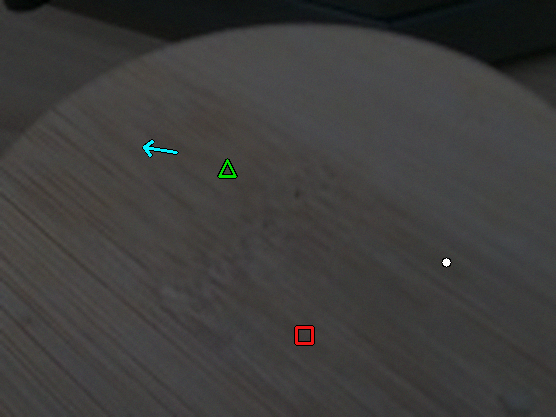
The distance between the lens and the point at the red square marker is 6.8 cm.
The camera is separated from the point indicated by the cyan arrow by 8.2 cm.
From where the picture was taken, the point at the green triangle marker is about 7.9 cm away.
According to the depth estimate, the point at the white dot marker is 7.1 cm from the camera.
